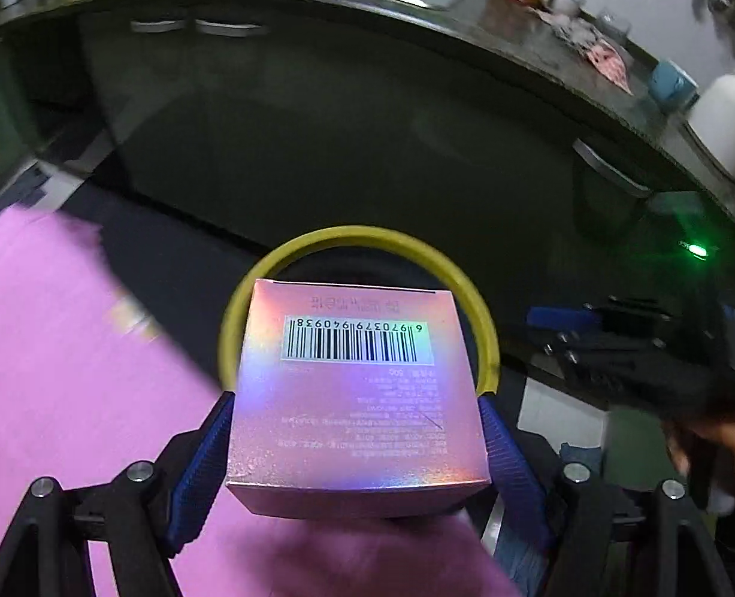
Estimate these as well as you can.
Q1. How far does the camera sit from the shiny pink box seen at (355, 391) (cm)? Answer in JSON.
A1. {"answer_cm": 10.2}

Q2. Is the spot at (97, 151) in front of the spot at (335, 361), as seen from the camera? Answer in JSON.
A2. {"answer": false}

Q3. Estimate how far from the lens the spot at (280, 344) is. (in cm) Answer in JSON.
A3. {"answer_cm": 10.7}

